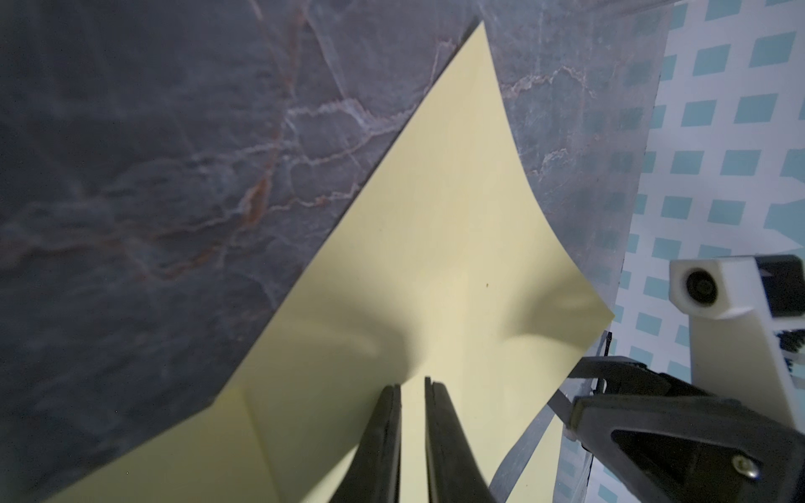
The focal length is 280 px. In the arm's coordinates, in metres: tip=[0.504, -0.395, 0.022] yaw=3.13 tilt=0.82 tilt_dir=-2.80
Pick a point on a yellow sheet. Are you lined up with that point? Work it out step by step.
Yellow sheet: at (442, 287)
Where the gripper would land if it went straight down: (400, 398)
Offset right in the image ≈ 0.020 m
Offset up in the image ≈ 0.033 m
Image right, in the arm's axes = (cos(yaw), sin(yaw)) = (cos(3.13), sin(3.13)) = (-1.000, 0.012)
Image up, in the arm's axes = (-sin(yaw), cos(yaw)) = (-0.012, -1.000)
Move = offset right × image right + offset up × image up = 0.020 × (-1.000, 0.012) + 0.033 × (-0.012, -1.000) = (-0.020, -0.033) m
New position = tip + move = (0.504, -0.395) + (-0.020, -0.033) = (0.484, -0.428) m
Length of the move = √((-0.020)² + (-0.033)²) = 0.039 m
Lined up (within 0.02 m)? 0.039 ≥ 0.02, so no
